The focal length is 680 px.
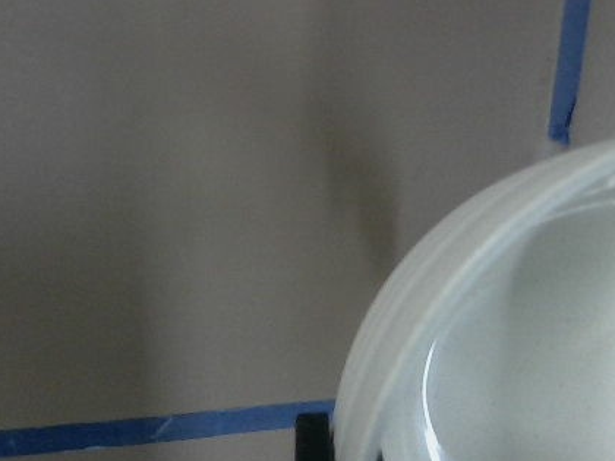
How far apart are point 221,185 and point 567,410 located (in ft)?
0.419

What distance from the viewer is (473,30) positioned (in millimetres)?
227

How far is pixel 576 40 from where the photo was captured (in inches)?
9.35

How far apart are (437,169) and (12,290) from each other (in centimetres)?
14.6

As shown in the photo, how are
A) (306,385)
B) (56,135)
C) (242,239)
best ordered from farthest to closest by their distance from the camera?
(306,385)
(242,239)
(56,135)

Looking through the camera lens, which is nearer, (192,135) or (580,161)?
(580,161)

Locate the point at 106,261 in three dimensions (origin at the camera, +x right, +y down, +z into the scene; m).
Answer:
(-0.065, 0.010, 0.216)

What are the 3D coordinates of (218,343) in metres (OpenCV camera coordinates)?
(-0.030, 0.039, 0.233)

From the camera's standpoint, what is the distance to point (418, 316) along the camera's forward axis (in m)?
0.140

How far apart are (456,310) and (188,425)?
0.339ft

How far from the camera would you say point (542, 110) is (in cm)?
24.1

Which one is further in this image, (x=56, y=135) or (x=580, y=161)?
(x=56, y=135)

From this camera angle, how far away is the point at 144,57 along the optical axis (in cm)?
20.3

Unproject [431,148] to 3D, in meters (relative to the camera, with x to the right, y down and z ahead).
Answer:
(0.042, -0.028, 0.234)

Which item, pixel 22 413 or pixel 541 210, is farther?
pixel 22 413

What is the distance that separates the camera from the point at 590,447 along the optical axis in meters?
0.211

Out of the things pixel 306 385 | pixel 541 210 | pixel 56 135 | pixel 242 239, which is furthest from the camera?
pixel 306 385

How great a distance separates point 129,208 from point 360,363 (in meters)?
0.097

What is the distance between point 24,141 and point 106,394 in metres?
0.088

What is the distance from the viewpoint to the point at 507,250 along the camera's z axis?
7.62 inches

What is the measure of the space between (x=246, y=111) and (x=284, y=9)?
0.034 m

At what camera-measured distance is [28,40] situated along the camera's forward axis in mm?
194

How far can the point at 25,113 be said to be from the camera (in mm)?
199
